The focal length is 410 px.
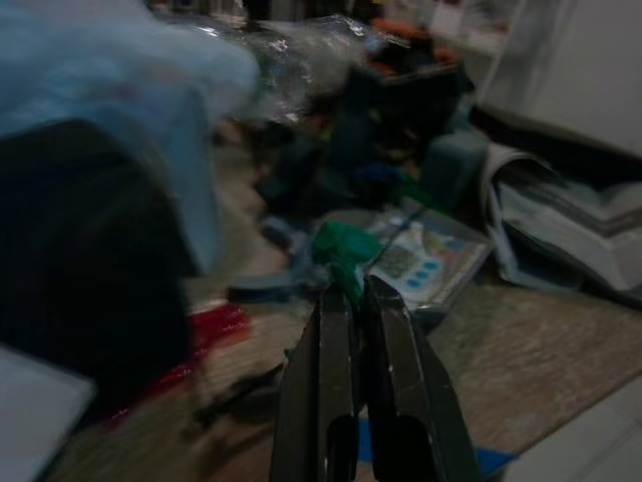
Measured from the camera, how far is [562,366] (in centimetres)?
20.4

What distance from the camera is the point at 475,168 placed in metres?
0.287

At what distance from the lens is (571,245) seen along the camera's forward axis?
261 millimetres

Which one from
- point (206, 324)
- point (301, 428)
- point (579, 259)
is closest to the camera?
point (301, 428)

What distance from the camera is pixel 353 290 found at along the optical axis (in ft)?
0.316

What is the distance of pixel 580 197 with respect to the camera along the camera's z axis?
1.114 feet

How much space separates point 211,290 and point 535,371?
0.548ft

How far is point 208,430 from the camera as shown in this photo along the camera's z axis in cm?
14.7

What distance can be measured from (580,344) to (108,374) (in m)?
0.224

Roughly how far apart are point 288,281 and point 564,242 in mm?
181

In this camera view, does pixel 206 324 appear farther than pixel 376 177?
No

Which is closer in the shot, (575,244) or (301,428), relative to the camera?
(301,428)

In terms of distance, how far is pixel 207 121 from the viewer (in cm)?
19.6

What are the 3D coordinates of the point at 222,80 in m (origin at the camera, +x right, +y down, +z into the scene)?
(-0.052, -0.080, 0.206)

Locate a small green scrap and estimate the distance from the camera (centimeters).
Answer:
(340, 244), 11.2 centimeters

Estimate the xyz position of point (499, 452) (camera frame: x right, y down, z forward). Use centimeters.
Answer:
(6.9, 8.4, 16.0)

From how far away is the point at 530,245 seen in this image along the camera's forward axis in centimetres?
25.6

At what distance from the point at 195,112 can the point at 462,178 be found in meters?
0.185
